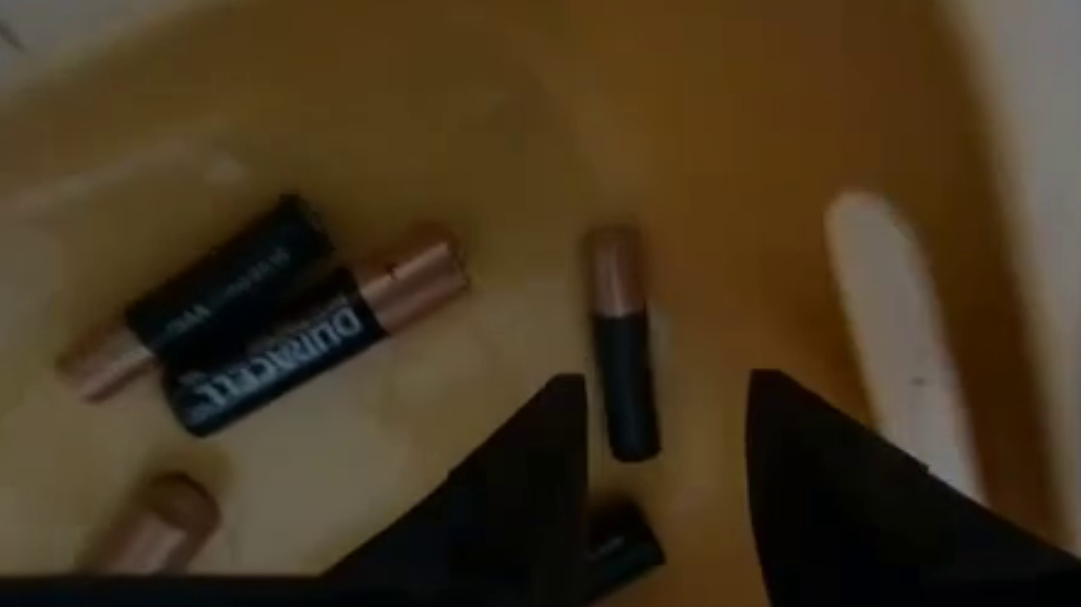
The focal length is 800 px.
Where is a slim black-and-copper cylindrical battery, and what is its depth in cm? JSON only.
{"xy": [622, 342], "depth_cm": 14.1}
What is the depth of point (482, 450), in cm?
8.1
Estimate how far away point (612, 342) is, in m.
0.141
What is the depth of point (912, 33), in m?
0.146
